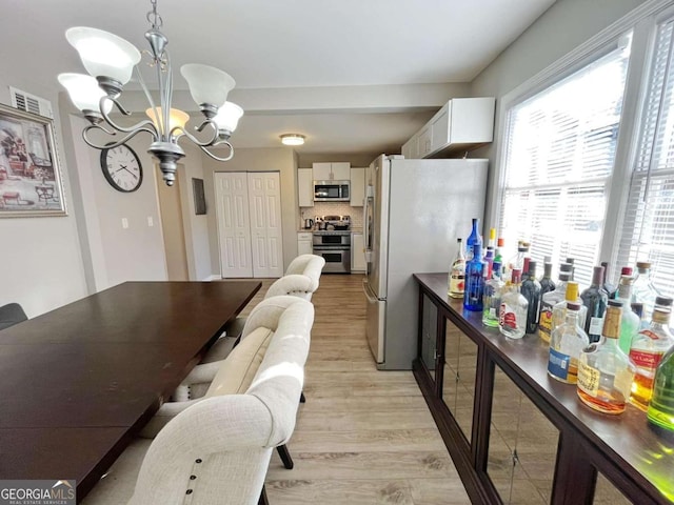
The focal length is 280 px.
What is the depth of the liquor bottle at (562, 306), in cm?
92.2
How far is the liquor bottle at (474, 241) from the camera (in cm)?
170.0
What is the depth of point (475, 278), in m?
1.445
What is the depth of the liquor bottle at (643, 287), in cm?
94.6
